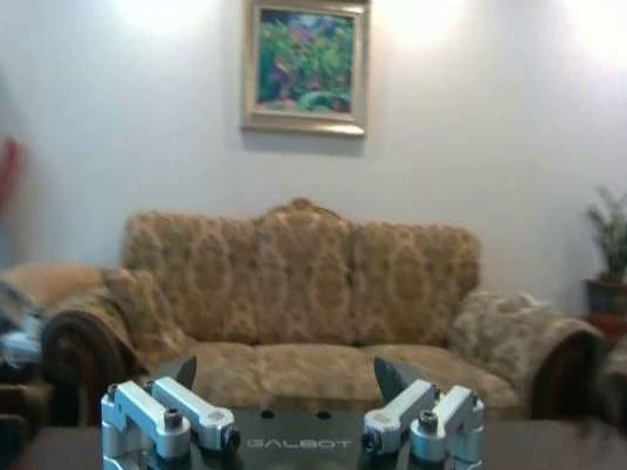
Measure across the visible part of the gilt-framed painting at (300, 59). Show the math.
Actual size ≈ 78.4 cm
Edges: (243, 58), (368, 62)
Apparent size = sqrt((368 - 243)^2 + (62 - 58)^2) = 125 px
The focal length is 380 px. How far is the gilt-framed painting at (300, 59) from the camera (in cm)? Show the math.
Distance = focal length * actual size / apparent size = 380 * 78.4 / 125 = 238.3 cm
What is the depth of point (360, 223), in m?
2.193
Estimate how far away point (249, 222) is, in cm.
216.1
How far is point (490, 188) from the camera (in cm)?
248.0
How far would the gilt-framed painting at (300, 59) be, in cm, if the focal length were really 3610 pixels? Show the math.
Distance = focal length * actual size / apparent size = 3610 * 78.4 / 125 = 2264.2 cm
